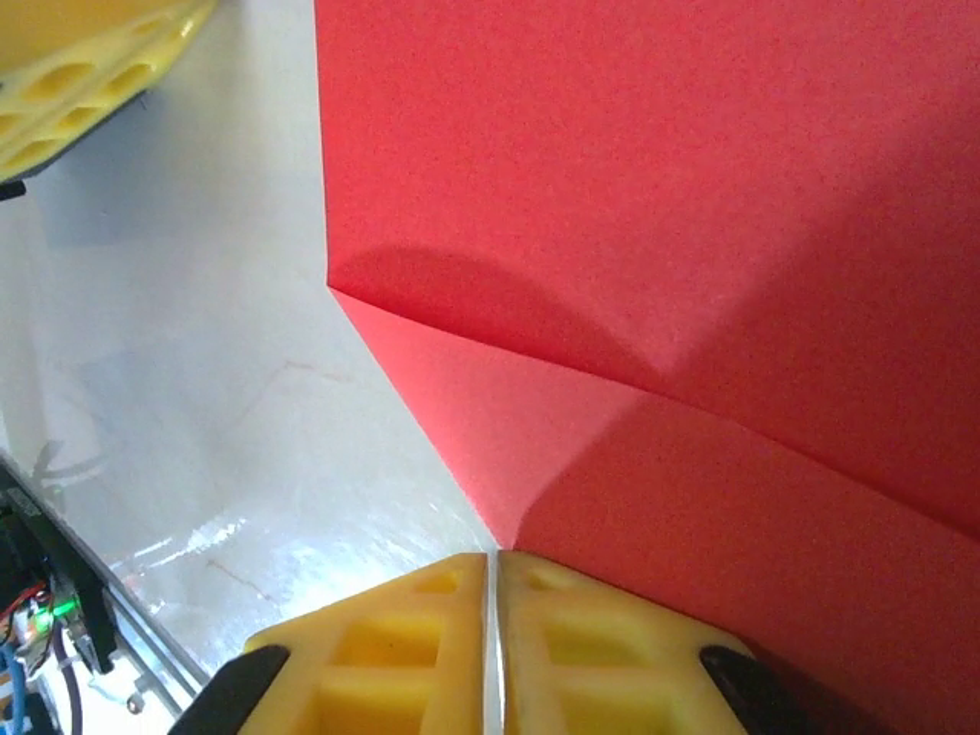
In 3D, how far are the fingertips from the red sheet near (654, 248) (millimeters)? Roughly is fine. Format: JSON
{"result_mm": 58}
